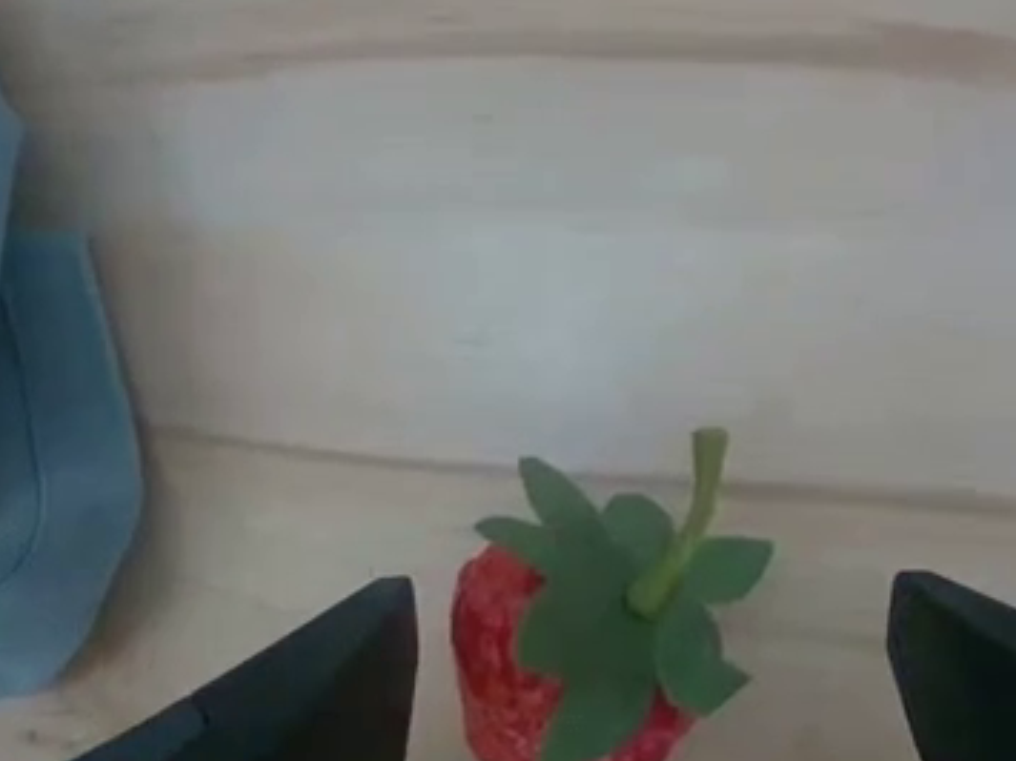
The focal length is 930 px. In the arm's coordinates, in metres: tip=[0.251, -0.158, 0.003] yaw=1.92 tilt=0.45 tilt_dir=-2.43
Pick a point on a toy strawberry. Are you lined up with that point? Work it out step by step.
Toy strawberry: pixel (593, 647)
Where the gripper would land: (656, 608)
Offset right in the picture: about -0.006 m
Offset up in the picture: about -0.003 m
Picture right, in the arm's axes = (cos(yaw), sin(yaw)) = (cos(1.92), sin(1.92)) = (-0.342, 0.940)
Picture up, in the arm's axes = (-sin(yaw), cos(yaw)) = (-0.940, -0.342)
Move = offset right * picture right + offset up * picture up = -0.006 * (-0.342, 0.940) + (-0.003) * (-0.940, -0.342) = (0.005, -0.005) m
Target = tip + move = (0.251, -0.158) + (0.005, -0.005) = (0.256, -0.163) m
Distance to move = sqrt(0.005^2 + (-0.005)^2) = 0.007 m
Lined up (within 0.02 m)? 0.007 < 0.02, so yes
